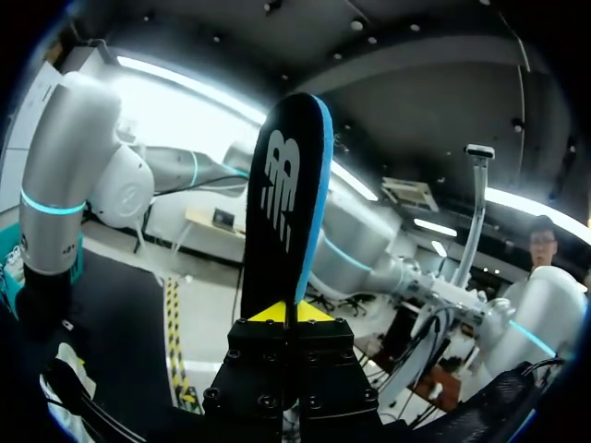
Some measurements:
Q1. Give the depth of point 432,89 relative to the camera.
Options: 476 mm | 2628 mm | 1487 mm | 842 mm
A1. 1487 mm

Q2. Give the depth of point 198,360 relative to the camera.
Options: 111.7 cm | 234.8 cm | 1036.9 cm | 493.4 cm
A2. 111.7 cm

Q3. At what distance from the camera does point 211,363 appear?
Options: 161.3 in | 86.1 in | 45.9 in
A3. 45.9 in

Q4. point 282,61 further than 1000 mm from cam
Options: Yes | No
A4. Yes

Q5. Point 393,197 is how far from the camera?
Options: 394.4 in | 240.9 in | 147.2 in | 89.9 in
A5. 147.2 in

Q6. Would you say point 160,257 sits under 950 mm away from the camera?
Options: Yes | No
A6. No

